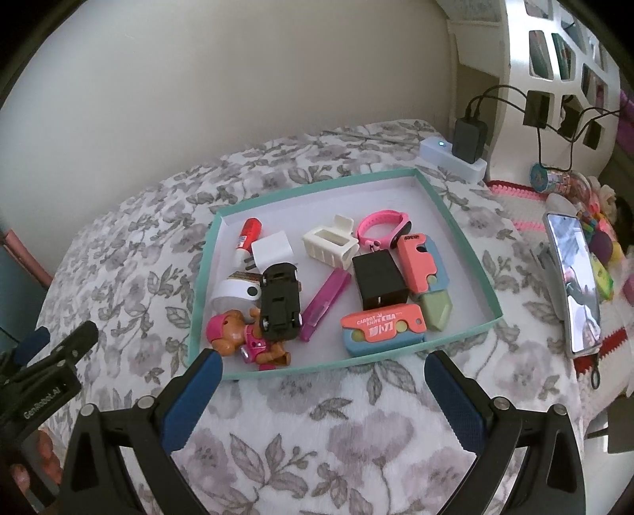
1. How far apart are the white plug located at (272,250) and the red glue bottle located at (250,234) in real space, point to point? Give it in m.
Around 0.055 m
2. Who is nearer to the camera, the black charger located at (457,152) or the white plug located at (272,250)?
The white plug
3. What's the as-the-crow-flies distance from pixel (240,302) to the shallow teal-rimmed tray located at (309,210)? Give it in m.
Around 0.163 m
4. is the camera less than 0.2 m away from the shallow teal-rimmed tray located at (309,210)
No
5. Next, the distance between the black toy car located at (279,301) and the black charger located at (457,152). Give it in m.
Around 0.336 m
6. depth of the red glue bottle located at (250,234)
Give it in m.
Around 0.288 m
